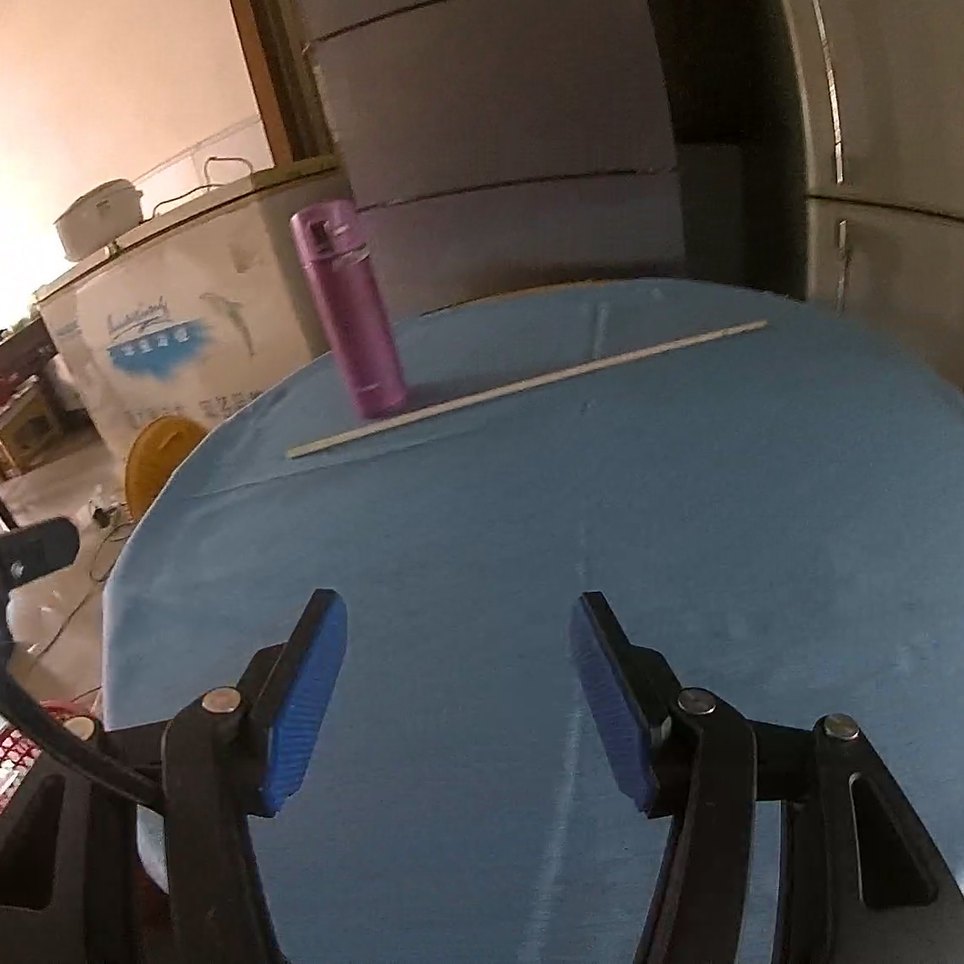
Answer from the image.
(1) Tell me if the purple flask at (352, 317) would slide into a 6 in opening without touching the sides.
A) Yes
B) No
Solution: A) Yes
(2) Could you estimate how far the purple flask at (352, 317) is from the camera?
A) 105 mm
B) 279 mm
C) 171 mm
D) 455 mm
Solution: D) 455 mm
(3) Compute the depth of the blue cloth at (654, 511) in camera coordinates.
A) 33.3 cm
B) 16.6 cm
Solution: A) 33.3 cm
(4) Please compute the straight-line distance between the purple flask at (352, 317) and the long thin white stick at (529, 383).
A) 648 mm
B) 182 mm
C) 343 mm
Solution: B) 182 mm
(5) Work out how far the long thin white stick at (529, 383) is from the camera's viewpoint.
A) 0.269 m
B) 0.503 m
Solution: B) 0.503 m
